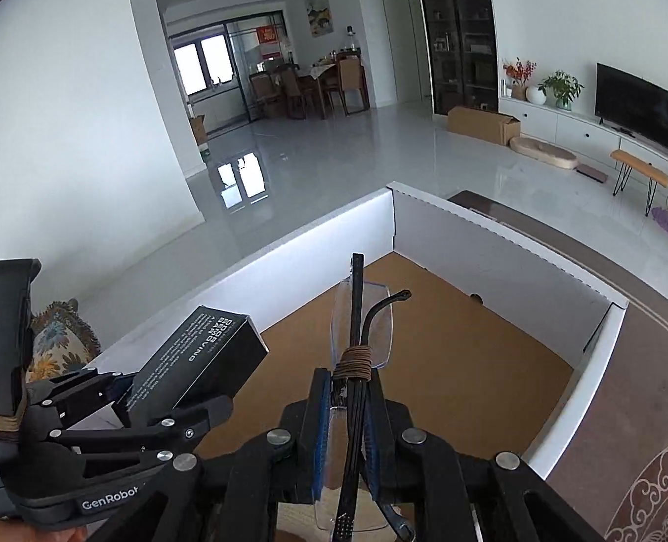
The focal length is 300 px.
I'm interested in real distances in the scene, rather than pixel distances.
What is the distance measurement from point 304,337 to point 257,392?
7.2cm

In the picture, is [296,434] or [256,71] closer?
[296,434]

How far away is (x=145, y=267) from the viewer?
190.1 centimetres

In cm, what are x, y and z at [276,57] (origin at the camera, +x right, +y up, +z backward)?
(-102.1, 382.9, -437.5)

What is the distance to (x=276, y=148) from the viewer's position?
10.105 feet

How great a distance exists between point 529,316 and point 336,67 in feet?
14.499

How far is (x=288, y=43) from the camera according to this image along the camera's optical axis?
4.265m

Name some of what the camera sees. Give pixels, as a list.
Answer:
- folded glasses (354,356)
- box (200,364)
- dark patterned table (659,405)

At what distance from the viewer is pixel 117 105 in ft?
5.191

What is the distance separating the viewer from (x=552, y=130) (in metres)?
2.085

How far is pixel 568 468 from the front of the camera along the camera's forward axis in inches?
5.71

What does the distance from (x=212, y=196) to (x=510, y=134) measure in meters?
2.743

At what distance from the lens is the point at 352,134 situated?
9.882 ft

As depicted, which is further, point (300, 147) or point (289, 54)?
point (289, 54)

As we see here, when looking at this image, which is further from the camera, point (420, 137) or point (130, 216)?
point (420, 137)

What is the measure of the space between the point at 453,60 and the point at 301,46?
266.4 centimetres

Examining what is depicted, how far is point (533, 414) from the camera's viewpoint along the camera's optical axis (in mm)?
191

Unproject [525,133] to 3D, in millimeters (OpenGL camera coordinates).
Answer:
(1873, 1422, -2376)
